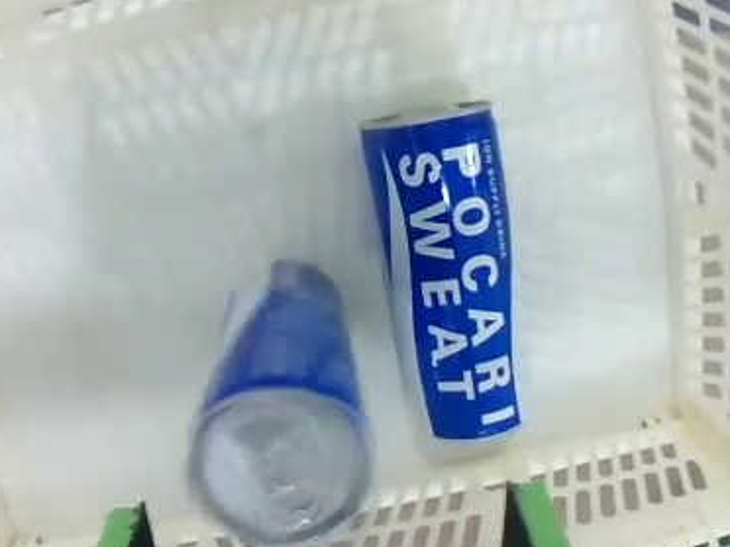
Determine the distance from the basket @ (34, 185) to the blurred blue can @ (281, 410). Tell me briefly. That's roughly 175 mm.
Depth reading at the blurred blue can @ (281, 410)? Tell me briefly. 188 mm or so.
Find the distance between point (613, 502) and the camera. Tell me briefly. Maybe 288 mm.
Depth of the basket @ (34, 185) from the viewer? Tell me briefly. Looks like 287 mm.
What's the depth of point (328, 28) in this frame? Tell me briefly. That's 282 mm.
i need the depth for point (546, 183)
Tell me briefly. The camera is 307 mm from point (546, 183).
